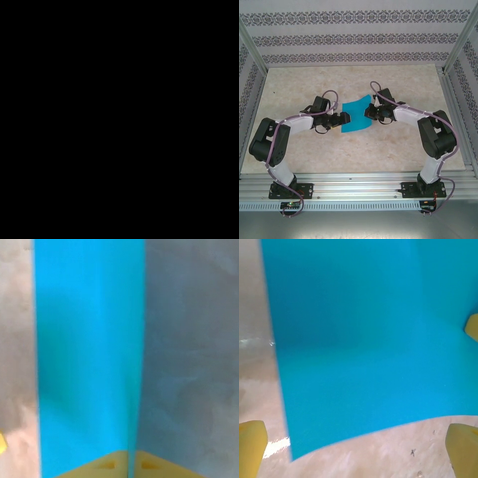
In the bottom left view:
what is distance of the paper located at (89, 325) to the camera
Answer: ~17 cm
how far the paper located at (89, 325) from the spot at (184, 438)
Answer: ~8 cm
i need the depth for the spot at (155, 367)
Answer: ~15 cm
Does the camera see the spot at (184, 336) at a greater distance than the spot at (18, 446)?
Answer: no
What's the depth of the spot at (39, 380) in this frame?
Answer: ~21 cm
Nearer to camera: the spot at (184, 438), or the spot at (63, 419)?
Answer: the spot at (184, 438)
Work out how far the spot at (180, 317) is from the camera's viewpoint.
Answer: ~14 cm
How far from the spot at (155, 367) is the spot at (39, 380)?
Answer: ~10 cm
